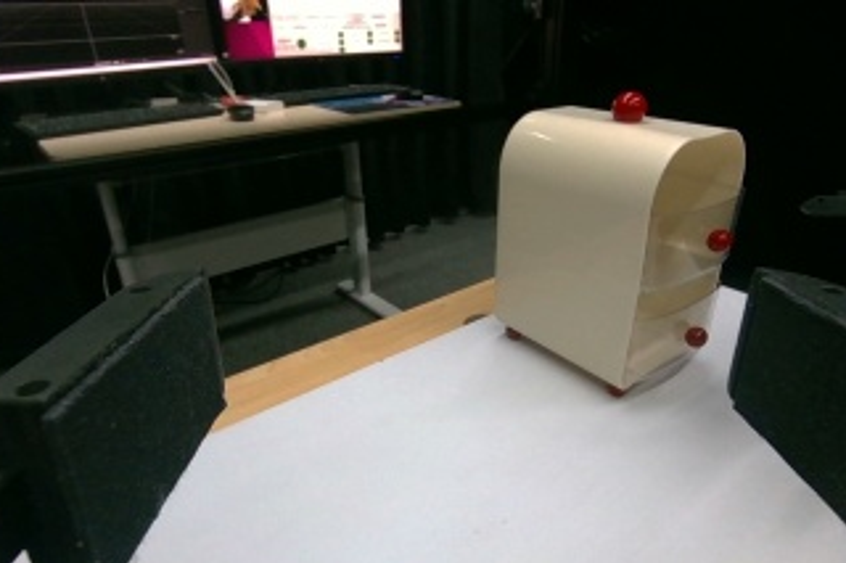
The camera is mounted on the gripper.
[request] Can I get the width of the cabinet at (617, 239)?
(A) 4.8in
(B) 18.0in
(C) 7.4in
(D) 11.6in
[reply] C
